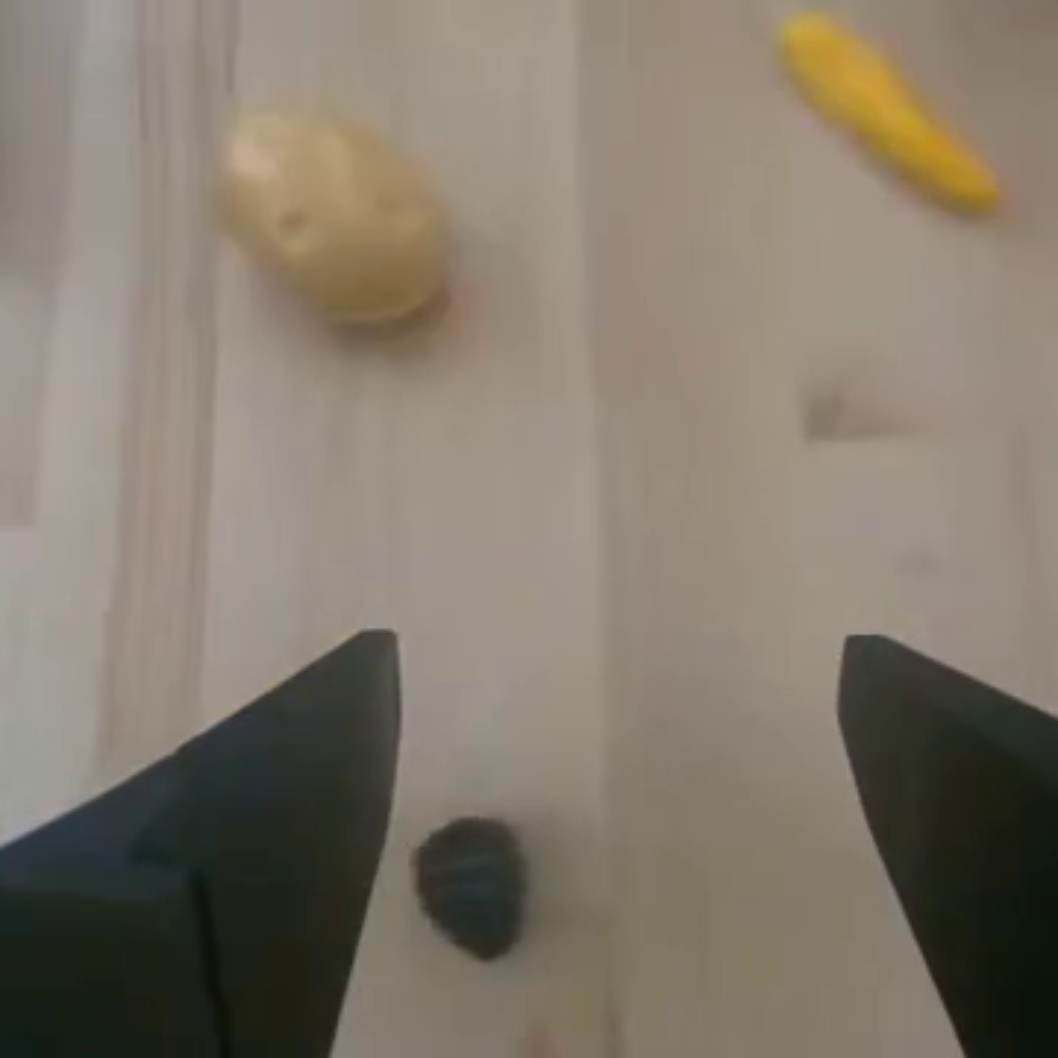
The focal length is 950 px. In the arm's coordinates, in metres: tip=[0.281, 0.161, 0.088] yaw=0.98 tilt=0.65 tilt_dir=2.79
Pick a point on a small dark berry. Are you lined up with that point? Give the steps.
Small dark berry: at (471, 880)
Where the gripper would land if lowered vertically: (680, 730)
Offset right in the image ≈ -0.040 m
Offset up in the image ≈ -0.029 m
Image right, in the arm's axes = (cos(yaw), sin(yaw)) = (cos(0.98), sin(0.98)) = (0.557, 0.830)
Image up, in the arm's axes = (-sin(yaw), cos(yaw)) = (-0.830, 0.557)
Move = offset right * image right + offset up * image up = -0.040 * (0.557, 0.830) + (-0.029) * (-0.830, 0.557) = (0.002, -0.049) m
Goal = tip + move = (0.281, 0.161) + (0.002, -0.049) = (0.283, 0.112) m
Distance to move = sqrt(0.002^2 + (-0.049)^2) = 0.049 m
Lined up (within 0.02 m)? 0.049 >= 0.02, so no
